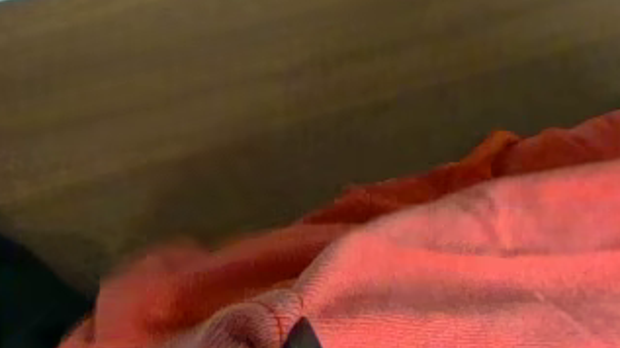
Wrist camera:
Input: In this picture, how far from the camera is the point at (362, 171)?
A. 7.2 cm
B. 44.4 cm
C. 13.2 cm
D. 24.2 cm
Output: B.
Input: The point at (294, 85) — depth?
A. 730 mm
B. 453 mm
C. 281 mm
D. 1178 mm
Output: B.
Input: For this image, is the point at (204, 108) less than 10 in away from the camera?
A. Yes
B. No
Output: B.
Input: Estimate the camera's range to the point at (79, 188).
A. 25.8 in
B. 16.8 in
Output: B.
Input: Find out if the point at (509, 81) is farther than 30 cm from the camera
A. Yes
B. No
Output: A.
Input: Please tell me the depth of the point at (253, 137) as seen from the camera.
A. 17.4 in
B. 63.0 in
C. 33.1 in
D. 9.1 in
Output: A.
